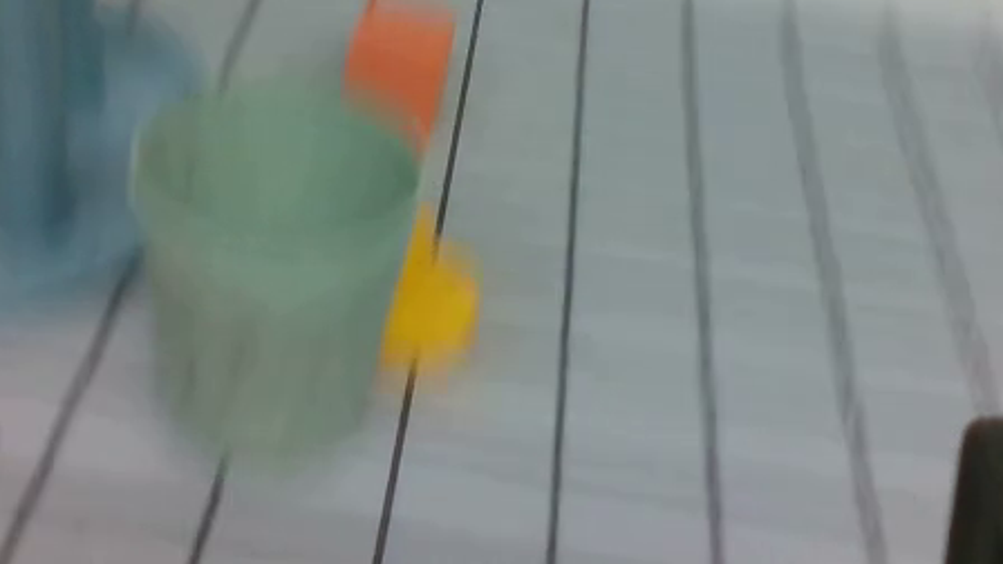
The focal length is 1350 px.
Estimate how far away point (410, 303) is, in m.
0.438
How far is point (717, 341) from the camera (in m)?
0.473
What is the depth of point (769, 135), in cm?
58.6
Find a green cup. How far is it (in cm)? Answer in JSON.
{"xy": [274, 191], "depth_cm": 41.6}
